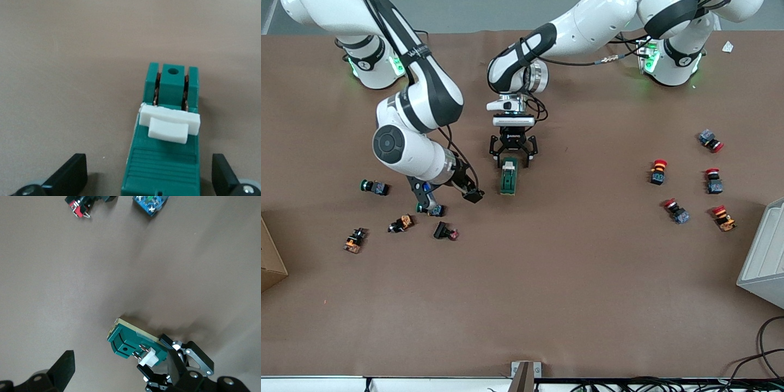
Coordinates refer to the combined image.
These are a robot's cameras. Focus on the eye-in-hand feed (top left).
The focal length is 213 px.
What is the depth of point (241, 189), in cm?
10.4
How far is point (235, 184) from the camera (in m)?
0.113
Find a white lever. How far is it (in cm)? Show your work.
Location: (169, 124)
Edge pixels: (139, 118), (198, 130)
Size in the image = √((198 − 139)² + (130 − 118)²) = 60 px
Real size ≈ 3.8 cm
Depth = focal length × real size / size in the image = 213 × 3.8 / 60 = 13.5 cm
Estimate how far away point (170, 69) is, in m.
0.174
